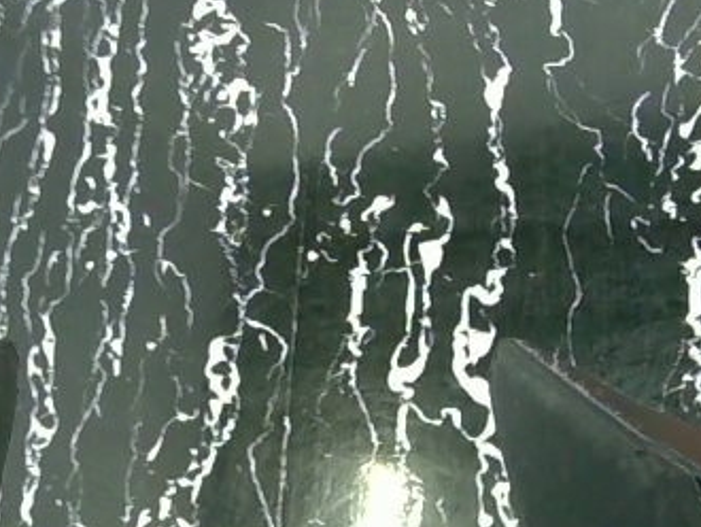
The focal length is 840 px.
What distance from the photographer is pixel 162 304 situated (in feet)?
1.92

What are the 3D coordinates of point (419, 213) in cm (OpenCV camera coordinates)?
(4.2, -3.1, 52.3)

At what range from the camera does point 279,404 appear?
0.53 m

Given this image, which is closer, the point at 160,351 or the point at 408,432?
the point at 408,432

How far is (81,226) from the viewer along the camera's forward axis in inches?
24.89

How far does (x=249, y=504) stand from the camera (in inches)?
20.54

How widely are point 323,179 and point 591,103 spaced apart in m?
0.17

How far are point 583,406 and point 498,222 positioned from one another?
393 mm

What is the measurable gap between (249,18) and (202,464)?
0.32 m

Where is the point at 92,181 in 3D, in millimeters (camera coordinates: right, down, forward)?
(-203, -64, 638)

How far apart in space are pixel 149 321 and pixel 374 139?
204 mm

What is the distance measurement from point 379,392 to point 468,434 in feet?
0.19

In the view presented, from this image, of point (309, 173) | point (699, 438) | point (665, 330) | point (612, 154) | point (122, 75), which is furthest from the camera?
point (122, 75)

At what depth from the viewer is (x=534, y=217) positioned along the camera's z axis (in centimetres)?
49.4

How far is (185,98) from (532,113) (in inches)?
10.22

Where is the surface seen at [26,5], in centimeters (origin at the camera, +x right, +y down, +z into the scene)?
(-29.2, -23.3, 72.0)

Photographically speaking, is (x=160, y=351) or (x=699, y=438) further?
(x=160, y=351)

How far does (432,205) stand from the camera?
0.52 metres

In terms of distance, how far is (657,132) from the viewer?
47.7 centimetres

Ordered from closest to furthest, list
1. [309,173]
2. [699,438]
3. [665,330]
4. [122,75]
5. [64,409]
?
[699,438] → [665,330] → [309,173] → [64,409] → [122,75]

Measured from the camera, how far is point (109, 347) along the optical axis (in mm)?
595

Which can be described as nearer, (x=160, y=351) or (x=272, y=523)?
(x=272, y=523)

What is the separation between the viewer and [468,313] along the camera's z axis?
19.50 inches
